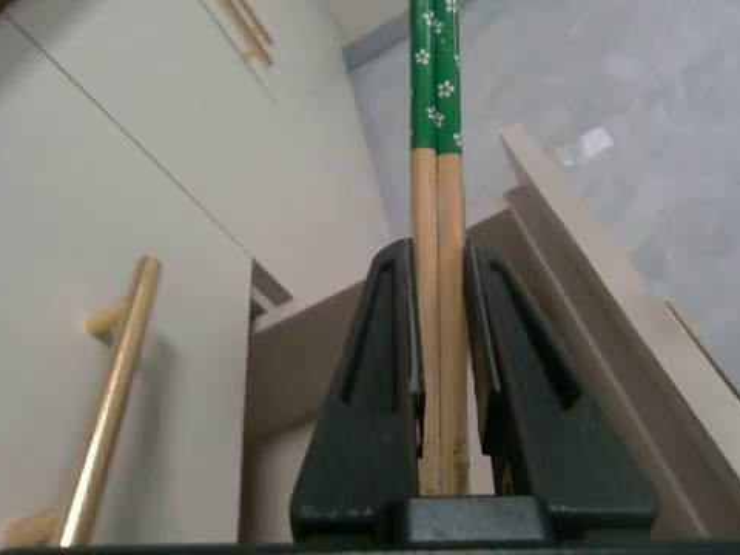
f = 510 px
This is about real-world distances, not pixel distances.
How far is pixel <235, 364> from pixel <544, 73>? The distance is about 1.317 m.
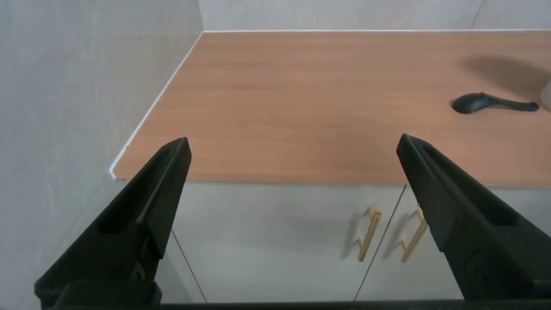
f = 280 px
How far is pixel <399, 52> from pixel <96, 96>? The distance is about 0.662 m.
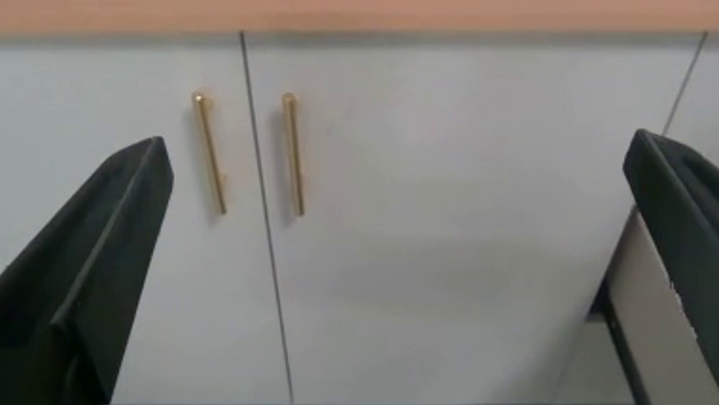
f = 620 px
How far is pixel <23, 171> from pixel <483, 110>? The distance is about 0.451 m.
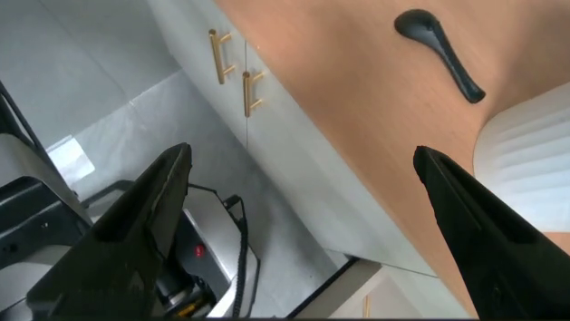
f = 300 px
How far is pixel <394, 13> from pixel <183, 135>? The distance is about 0.881 m.
